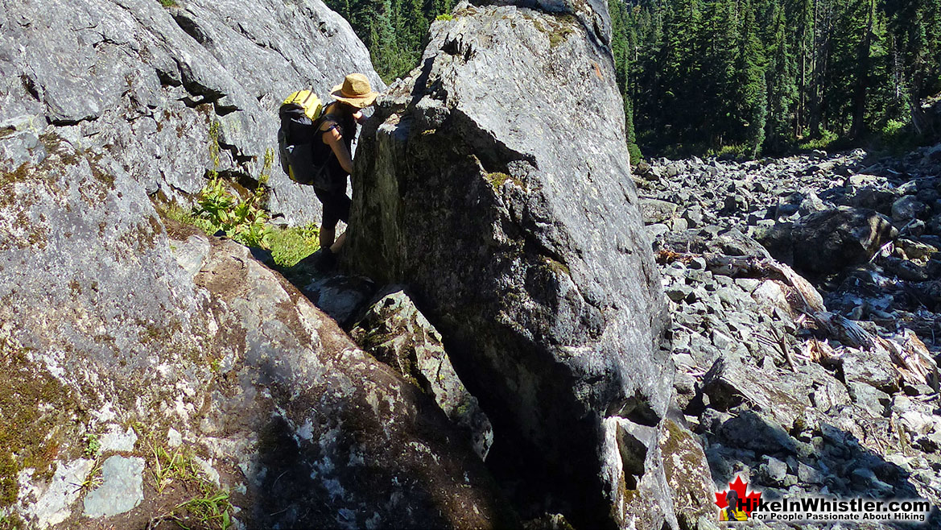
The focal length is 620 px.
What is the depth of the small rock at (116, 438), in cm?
346.9
